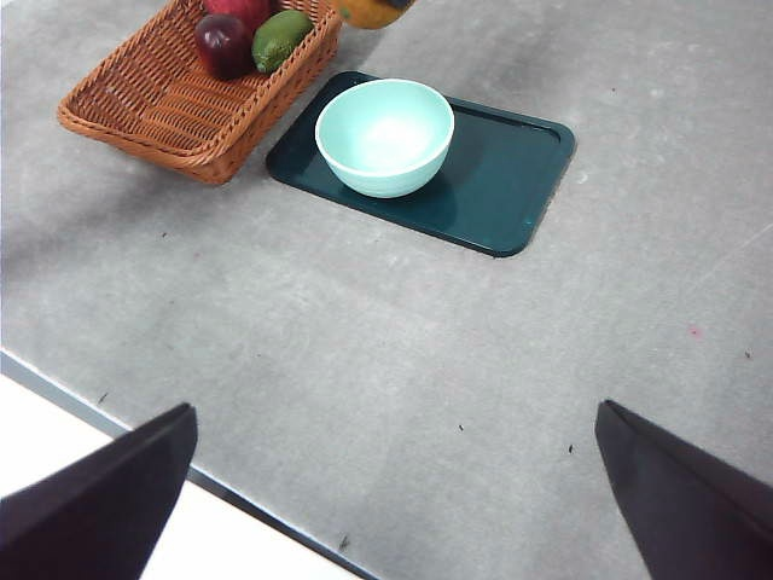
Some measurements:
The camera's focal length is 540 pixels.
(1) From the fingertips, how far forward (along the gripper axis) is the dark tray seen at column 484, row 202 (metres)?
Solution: 0.375 metres
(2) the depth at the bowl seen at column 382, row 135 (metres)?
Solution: 0.517 metres
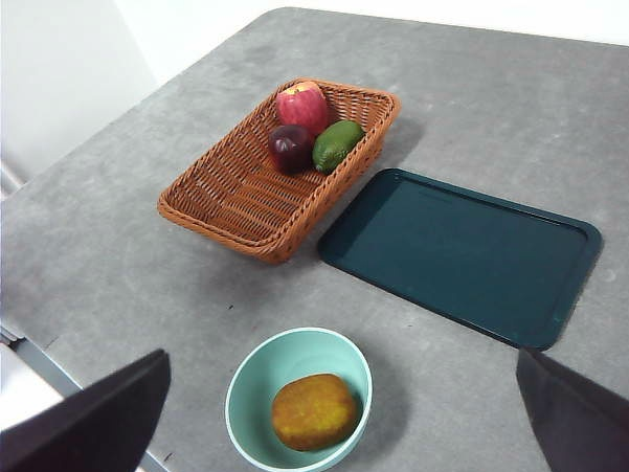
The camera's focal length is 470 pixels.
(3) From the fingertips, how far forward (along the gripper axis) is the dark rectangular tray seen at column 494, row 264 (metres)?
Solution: 0.338 metres
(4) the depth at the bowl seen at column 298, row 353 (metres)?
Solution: 0.427 metres
